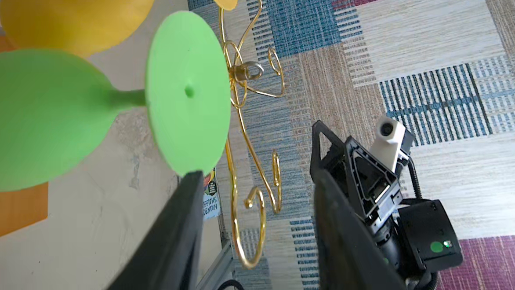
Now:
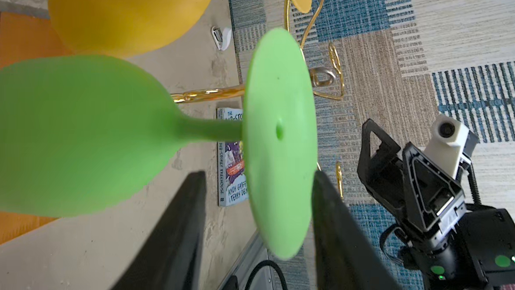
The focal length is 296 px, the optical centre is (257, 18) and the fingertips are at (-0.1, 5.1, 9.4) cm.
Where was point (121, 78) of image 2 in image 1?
[60, 63]
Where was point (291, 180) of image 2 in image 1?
[200, 129]
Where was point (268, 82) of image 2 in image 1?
[177, 52]
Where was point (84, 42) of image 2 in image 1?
[31, 41]
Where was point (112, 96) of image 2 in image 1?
[50, 76]
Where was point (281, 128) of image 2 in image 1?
[191, 88]
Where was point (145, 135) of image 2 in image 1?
[78, 108]
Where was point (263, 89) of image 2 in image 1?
[171, 57]
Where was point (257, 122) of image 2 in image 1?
[162, 81]
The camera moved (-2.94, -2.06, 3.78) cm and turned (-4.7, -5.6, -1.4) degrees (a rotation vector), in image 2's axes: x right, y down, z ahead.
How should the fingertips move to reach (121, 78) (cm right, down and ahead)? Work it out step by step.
Match in image 1: (60, 63)
Lens distortion: small
With the camera's turn undone = (60, 63) rotated by (4.7, 5.6, 1.4) degrees = (100, 32)
Parallax in y = 32 - 78 = -46 px
Pixels from centre = 32 - 18 = 14 px
Depth = (focal length × move down - pixels from centre × move ahead) / parallax = (296 × (-2.06) - 14 × 3.78) / (-46) = (-609.76 - 52.92) / (-46) = -662.68 / (-46) = 14.4 cm
Right of the camera ≈ -6.6 cm
Down from the camera ≈ 2.7 cm
Offset = (right, down, depth) - fingertips = (-6.6, 2.7, 14.4) - (-0.1, 5.1, 9.4) = (-6.5, -2.4, 5.0) cm
If I closed now, would that point be between the fingertips? no
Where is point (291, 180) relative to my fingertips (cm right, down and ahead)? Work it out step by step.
Match in image 1: (200, 129)
Lens distortion: small
With the camera's turn undone = (200, 129) rotated by (4.7, 5.6, 1.4) degrees = (228, 100)
Parallax in y = 100 - 180 = -80 px
Pixels from centre = 100 - 18 = 82 px
Depth = (focal length × move down - pixels from centre × move ahead) / parallax = (296 × (-2.06) - 82 × 3.78) / (-80) = (-609.76 - 309.96) / (-80) = -919.72 / (-80) = 11.5 cm
Right of the camera ≈ 1.3 cm
Down from the camera ≈ 5.9 cm
Offset = (right, down, depth) - fingertips = (1.3, 5.9, 11.5) - (-0.1, 5.1, 9.4) = (1.4, 0.8, 2.1) cm
If I closed now, would that point be between the fingertips? maybe
